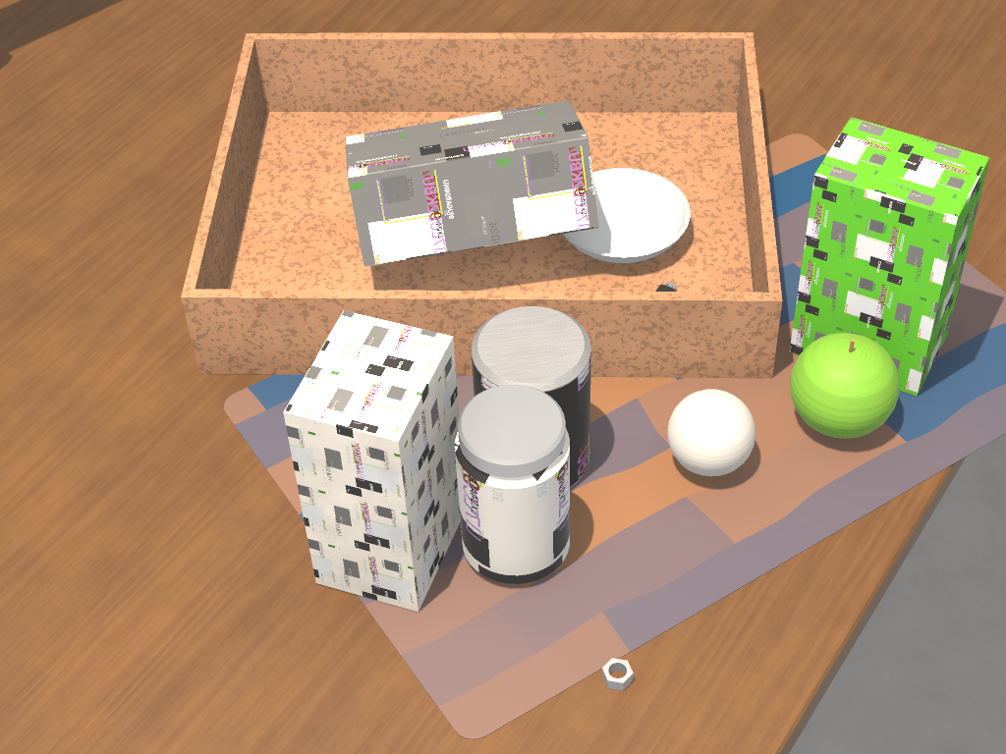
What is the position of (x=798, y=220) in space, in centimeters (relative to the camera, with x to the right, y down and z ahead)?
(22.4, -11.9, 124.8)

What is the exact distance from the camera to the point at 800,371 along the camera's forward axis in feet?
3.529

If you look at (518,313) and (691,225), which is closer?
(518,313)

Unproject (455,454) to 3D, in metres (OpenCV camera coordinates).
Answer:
(-0.028, 0.046, 0.975)

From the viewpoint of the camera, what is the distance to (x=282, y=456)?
3.621ft

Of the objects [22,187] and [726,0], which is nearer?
[22,187]

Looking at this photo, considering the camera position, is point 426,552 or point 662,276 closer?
point 426,552

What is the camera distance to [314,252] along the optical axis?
4.053ft

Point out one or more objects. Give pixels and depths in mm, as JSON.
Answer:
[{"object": "nut", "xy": [620, 667], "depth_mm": 978}]

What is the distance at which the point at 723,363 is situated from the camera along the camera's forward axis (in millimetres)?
1129

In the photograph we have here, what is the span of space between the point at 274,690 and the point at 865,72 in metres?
0.735

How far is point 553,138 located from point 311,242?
8.59 inches

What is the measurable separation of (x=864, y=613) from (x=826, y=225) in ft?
0.814

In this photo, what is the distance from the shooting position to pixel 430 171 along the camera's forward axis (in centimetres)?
112.8

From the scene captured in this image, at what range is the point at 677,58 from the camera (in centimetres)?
129.9

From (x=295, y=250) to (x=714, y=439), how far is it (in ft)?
1.231

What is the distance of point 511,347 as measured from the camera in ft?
3.325

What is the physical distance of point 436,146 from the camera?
1156mm
